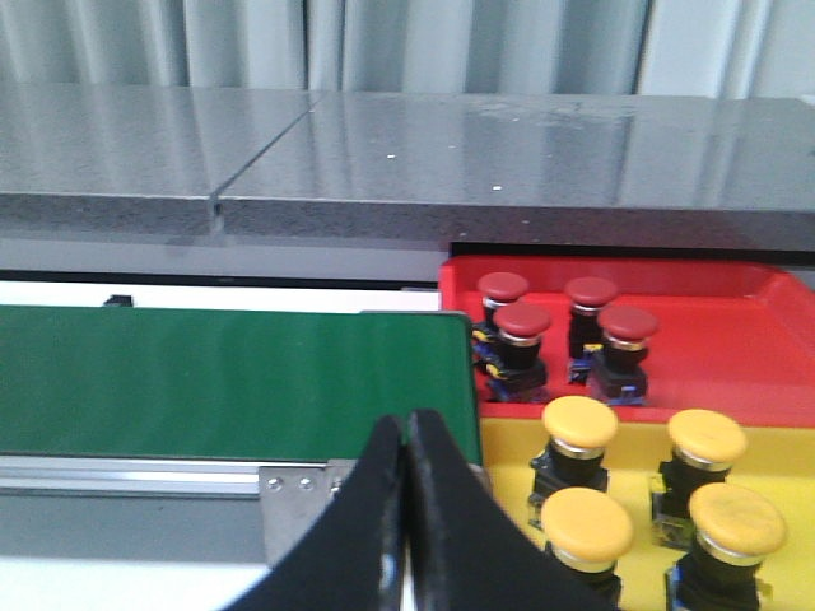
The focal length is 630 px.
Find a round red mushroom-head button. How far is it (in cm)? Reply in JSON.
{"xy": [629, 323], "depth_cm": 41.0}
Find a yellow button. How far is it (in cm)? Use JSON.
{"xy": [581, 420], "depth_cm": 32.2}
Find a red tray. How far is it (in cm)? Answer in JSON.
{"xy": [734, 343], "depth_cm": 53.2}
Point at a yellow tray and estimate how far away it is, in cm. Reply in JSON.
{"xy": [777, 467], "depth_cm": 39.0}
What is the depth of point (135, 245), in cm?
62.2
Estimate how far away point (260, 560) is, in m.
0.340
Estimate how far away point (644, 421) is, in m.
0.394
